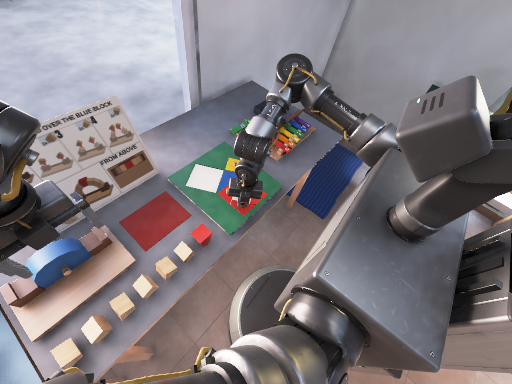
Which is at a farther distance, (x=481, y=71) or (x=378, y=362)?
(x=481, y=71)

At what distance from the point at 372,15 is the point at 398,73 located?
488mm

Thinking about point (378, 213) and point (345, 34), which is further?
point (345, 34)

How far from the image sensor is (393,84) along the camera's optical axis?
1.948 m

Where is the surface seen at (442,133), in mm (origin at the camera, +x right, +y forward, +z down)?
(184, 226, -58)

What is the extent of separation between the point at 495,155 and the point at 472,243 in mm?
258

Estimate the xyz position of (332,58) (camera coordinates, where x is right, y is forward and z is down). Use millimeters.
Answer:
(716, 2146, -1249)

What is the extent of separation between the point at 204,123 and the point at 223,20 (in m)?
0.454

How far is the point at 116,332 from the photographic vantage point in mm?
611

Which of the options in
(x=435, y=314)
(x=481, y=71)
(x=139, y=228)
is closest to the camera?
(x=435, y=314)

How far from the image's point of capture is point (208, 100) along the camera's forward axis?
1.264 metres

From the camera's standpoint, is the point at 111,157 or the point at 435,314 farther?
the point at 111,157

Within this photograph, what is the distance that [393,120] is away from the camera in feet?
6.920

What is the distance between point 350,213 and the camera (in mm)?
377

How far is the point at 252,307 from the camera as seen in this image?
1.134 metres

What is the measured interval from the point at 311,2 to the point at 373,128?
1353mm

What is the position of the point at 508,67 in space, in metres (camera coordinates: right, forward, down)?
(1.633, 1.482, -0.805)

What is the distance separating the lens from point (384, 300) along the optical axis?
0.986ft

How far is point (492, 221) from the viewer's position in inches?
80.36

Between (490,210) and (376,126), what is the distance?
7.543 ft

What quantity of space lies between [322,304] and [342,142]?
2.300m

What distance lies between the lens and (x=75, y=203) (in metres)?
0.365

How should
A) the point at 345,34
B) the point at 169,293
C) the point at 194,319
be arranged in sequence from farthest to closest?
the point at 345,34
the point at 194,319
the point at 169,293
